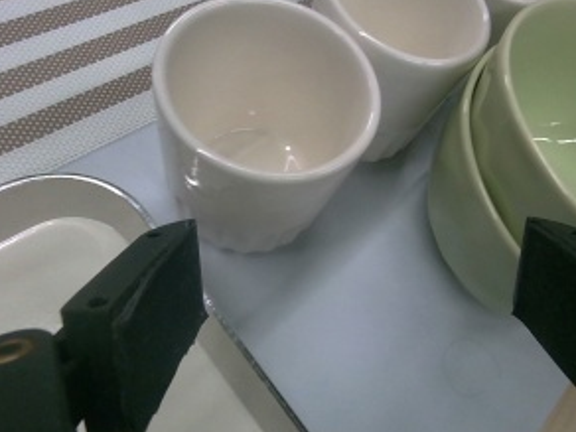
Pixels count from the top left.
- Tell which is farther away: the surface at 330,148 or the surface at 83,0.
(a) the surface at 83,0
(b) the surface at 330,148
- a
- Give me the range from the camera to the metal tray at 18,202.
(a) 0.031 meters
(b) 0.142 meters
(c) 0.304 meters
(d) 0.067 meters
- b
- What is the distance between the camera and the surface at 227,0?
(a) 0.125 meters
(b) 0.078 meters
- a
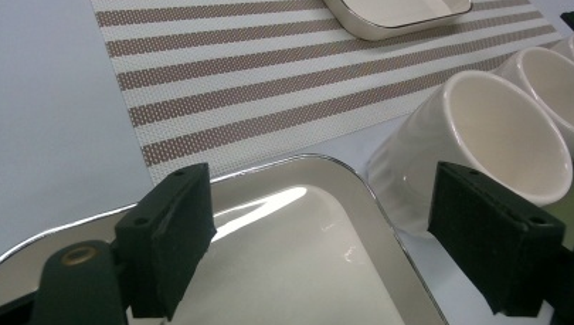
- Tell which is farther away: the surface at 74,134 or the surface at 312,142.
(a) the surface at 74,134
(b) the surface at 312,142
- b
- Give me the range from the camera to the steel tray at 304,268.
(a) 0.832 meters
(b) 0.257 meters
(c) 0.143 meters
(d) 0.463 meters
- c
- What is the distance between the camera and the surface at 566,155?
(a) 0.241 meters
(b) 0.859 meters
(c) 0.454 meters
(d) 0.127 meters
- d
